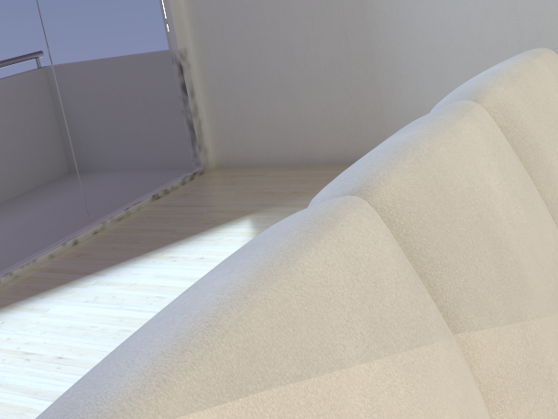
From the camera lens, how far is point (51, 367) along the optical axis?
2739mm

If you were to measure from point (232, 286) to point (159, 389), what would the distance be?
0.18 meters

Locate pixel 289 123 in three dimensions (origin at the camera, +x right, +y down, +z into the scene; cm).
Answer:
(6, -50, 472)

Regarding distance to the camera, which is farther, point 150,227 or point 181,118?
point 181,118

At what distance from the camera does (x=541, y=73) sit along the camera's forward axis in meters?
1.89

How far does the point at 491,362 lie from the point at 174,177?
3721mm

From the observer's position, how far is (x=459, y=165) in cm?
133

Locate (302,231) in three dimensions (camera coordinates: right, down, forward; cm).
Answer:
(3, 3, 99)

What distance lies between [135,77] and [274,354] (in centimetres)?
383

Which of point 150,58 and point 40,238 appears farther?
point 150,58

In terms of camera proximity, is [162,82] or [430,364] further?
[162,82]

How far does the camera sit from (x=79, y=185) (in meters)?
4.08

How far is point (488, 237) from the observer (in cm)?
130

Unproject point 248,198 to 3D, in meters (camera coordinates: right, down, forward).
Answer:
(-0.16, -0.06, 4.30)

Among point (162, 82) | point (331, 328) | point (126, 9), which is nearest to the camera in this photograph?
point (331, 328)

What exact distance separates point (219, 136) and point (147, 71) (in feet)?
2.20

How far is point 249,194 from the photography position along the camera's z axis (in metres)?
4.36

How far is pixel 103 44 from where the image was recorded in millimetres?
4238

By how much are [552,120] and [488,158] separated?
0.43 meters

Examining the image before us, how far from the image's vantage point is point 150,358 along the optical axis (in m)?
0.76

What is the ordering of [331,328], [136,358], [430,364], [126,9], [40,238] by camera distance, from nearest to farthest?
[136,358] → [331,328] → [430,364] → [40,238] → [126,9]

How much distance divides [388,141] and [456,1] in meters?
2.86

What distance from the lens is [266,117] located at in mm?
4789
